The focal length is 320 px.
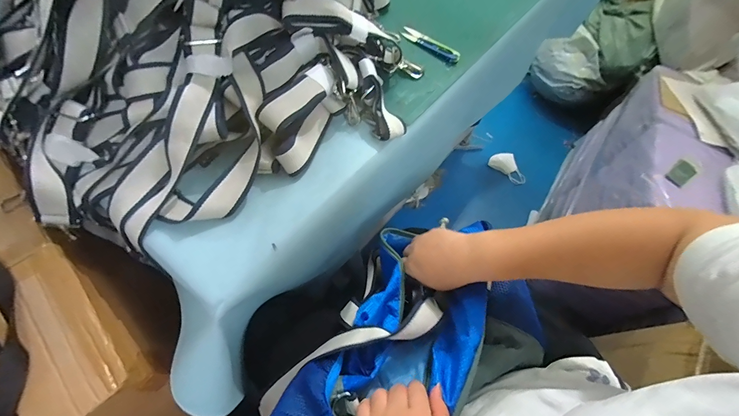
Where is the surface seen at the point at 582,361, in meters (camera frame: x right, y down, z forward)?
(0.289, 0.208, 0.440)

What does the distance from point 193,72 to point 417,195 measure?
0.895 m

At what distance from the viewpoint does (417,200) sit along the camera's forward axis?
1.200 metres

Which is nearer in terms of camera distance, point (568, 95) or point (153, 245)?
point (153, 245)

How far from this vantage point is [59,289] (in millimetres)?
369

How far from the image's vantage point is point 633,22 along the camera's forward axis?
120.0 centimetres

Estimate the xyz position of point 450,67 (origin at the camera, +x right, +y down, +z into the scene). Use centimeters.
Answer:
(13.1, -22.9, 52.7)

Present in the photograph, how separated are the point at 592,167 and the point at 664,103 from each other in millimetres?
239

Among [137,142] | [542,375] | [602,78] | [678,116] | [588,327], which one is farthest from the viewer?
[602,78]

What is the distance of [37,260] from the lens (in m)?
0.382

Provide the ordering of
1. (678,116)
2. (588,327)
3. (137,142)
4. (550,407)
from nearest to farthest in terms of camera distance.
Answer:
1. (550,407)
2. (137,142)
3. (678,116)
4. (588,327)

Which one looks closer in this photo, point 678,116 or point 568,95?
point 678,116

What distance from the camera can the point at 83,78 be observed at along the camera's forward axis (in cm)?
37.9

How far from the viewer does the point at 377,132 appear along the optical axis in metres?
0.444

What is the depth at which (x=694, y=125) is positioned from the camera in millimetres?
868

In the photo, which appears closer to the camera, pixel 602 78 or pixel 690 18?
pixel 690 18

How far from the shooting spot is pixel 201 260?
0.345 m

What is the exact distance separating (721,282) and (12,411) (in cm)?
62.8

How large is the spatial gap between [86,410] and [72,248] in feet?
0.683

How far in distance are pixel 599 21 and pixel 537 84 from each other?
1.080ft

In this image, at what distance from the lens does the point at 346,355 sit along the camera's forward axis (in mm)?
394

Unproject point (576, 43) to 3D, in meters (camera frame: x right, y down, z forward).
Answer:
(0.831, -0.659, 1.299)

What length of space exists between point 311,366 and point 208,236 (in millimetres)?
192
